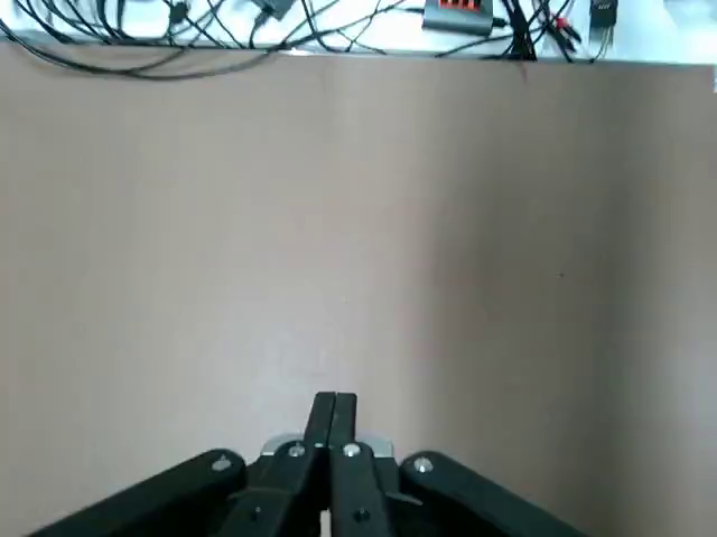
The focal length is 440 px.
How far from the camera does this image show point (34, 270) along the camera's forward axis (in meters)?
0.621

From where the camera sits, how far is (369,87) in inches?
24.26

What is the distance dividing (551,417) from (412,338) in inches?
8.73

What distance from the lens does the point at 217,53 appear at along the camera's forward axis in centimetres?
62.2

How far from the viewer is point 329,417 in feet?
0.426

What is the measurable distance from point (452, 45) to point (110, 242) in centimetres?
56.3

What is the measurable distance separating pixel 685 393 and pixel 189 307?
2.300 feet

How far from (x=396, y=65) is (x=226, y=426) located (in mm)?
566

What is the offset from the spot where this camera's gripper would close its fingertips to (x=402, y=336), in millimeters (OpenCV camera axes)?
(67, 35, 451)

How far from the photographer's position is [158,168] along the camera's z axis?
620 millimetres

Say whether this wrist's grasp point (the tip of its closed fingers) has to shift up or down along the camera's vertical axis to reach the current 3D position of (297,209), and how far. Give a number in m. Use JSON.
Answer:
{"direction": "up", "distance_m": 0.142}

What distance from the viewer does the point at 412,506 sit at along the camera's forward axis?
10.0 cm

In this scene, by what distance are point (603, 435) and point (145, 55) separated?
84.6 cm

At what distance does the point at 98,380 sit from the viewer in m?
0.615

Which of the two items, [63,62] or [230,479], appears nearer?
[230,479]

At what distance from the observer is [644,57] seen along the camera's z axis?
0.608 metres

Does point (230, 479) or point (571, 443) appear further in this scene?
point (571, 443)

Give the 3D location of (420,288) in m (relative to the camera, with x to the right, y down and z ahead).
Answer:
(0.084, 0.019, 0.608)

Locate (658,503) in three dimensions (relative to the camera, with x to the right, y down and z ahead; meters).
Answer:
(0.409, 0.316, 0.593)

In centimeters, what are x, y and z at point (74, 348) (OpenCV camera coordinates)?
(-40.9, 10.6, 61.7)

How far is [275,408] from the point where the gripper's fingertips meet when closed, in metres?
0.486

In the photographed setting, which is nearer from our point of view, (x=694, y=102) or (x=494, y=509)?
(x=494, y=509)

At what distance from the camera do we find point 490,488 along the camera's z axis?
0.308 ft

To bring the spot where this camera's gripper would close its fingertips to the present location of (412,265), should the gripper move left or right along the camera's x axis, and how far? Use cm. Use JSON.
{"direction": "right", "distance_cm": 8.1}

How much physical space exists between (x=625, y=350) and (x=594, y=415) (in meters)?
0.100
